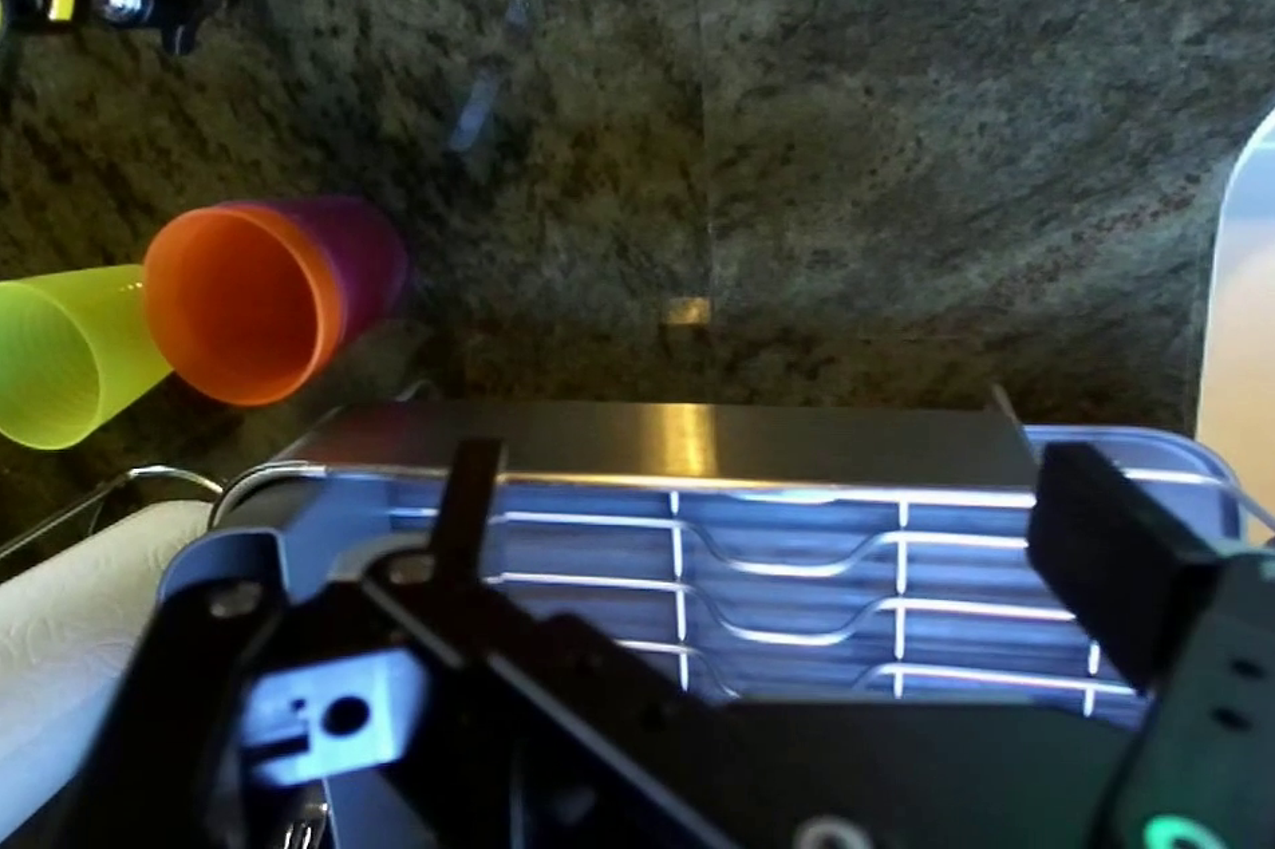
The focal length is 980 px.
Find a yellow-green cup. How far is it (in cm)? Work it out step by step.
Location: (58, 362)
Edges: (36, 277), (82, 439)
Apparent size = √((82 - 36)² + (439 - 277)²) = 168 px
True size ≈ 7.5 cm
Depth = focal length · true size / apparent size = 980 · 7.5 / 168 = 43.8 cm
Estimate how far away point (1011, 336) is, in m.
0.403
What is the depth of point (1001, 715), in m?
0.094
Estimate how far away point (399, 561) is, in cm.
11.6
